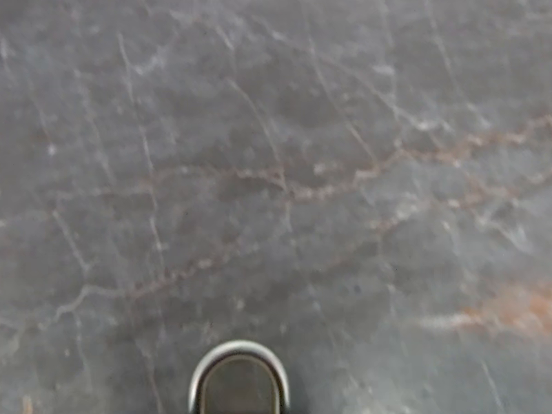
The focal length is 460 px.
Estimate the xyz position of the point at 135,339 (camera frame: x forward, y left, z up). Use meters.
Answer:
(0.095, 0.030, -0.026)

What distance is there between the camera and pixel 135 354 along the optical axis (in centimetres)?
9.5

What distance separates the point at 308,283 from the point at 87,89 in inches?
2.28

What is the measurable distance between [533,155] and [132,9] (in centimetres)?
8.5

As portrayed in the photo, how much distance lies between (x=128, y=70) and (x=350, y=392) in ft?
0.254

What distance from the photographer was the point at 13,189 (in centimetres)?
8.8

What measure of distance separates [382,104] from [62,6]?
6.5 centimetres

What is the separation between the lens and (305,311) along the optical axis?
0.098m

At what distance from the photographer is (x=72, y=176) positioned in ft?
0.293

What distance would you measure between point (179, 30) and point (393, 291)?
0.216 feet

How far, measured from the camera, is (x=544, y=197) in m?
0.100

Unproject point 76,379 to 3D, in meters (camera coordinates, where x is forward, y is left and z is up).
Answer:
(0.095, 0.043, -0.034)

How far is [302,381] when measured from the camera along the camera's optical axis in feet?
0.328

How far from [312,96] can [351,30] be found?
14mm

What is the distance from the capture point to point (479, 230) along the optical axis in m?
0.100

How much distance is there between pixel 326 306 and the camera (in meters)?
0.098

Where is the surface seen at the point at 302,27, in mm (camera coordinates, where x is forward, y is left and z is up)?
(91, -5, 33)

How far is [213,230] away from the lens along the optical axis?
0.308 ft
